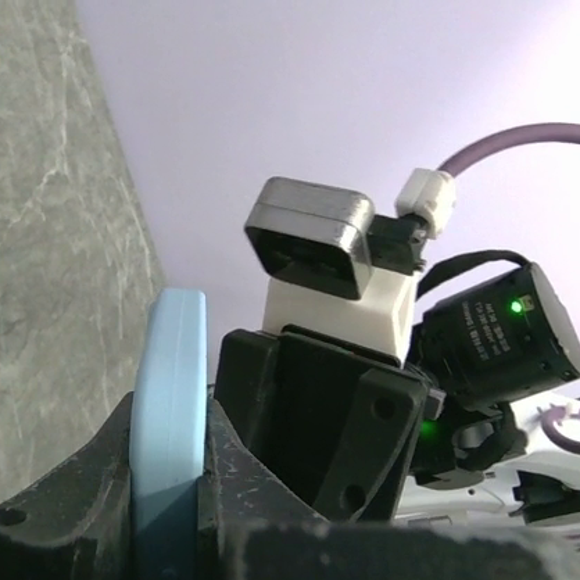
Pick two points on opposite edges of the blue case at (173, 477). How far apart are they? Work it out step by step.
Actual size ≈ 1.0 cm
Edges: (133, 476), (198, 478)
Size in the image = √((198 − 133)² + (478 − 476)²) = 65 px
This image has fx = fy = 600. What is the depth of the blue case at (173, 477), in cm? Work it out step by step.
Depth = focal length × actual size ÷ size in the image = 600 × 1.0 ÷ 65 = 9.2 cm
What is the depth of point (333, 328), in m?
0.232
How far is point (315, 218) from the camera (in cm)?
20.1
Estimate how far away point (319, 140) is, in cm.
74.6
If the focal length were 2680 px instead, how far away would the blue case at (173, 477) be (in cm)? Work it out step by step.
Depth = focal length × actual size ÷ size in the image = 2680 × 1.0 ÷ 65 = 41.2 cm
